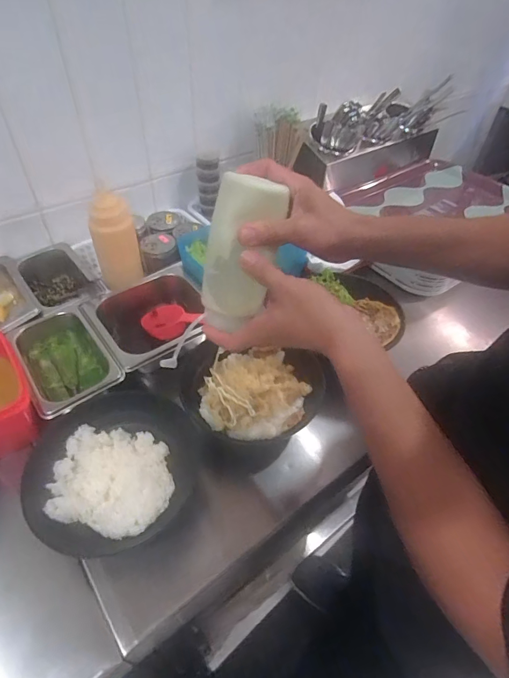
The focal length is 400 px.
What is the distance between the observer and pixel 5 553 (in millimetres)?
433

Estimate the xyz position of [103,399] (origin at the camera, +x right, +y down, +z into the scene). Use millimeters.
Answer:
(-188, 76, 491)

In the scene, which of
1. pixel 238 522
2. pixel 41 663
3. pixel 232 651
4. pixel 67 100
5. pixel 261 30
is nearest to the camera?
pixel 41 663

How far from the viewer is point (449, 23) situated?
3.429 feet

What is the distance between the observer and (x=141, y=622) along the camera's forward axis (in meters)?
0.390

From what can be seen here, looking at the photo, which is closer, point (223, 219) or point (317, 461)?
point (223, 219)

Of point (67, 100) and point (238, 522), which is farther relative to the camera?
point (67, 100)

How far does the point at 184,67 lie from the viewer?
2.290 feet

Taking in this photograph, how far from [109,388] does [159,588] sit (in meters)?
0.238

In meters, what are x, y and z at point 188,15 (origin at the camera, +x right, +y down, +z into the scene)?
(-0.107, -0.523, 0.640)

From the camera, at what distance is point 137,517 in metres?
0.415

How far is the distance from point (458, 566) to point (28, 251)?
75.0 cm

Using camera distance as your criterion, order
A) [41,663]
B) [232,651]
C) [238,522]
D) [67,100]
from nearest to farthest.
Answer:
[41,663] → [238,522] → [67,100] → [232,651]

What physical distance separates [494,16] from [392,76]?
1.175ft

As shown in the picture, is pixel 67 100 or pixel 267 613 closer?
pixel 67 100

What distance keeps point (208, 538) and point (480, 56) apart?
1.464 meters

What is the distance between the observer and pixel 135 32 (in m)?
0.611

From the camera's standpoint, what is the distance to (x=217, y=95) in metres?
0.776

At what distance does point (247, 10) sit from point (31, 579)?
90.2 centimetres

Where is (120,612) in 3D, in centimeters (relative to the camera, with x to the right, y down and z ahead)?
(-13.3, 27.0, 39.1)

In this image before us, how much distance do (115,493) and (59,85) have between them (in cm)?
59.5

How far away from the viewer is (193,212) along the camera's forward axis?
0.827 meters

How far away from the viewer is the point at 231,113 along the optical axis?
0.824 meters
